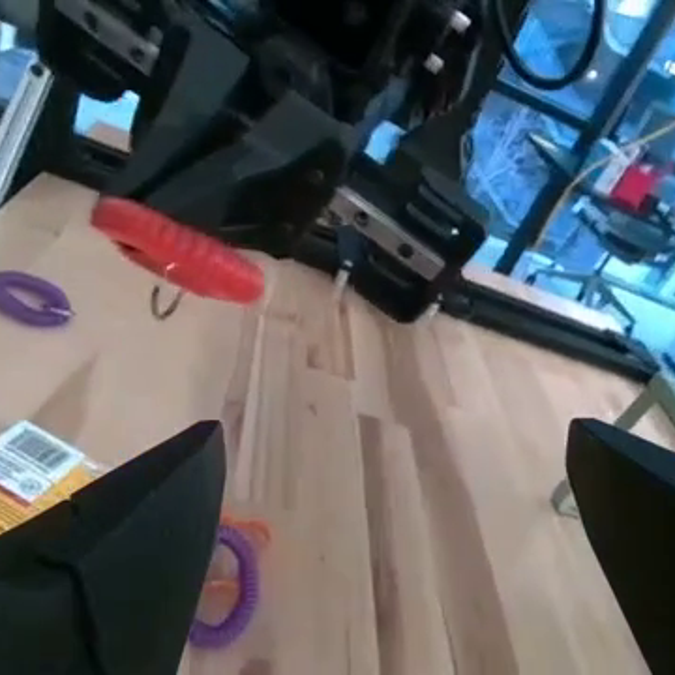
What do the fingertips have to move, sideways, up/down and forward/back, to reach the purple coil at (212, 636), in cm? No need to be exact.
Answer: 8 cm left, 17 cm down, 11 cm forward
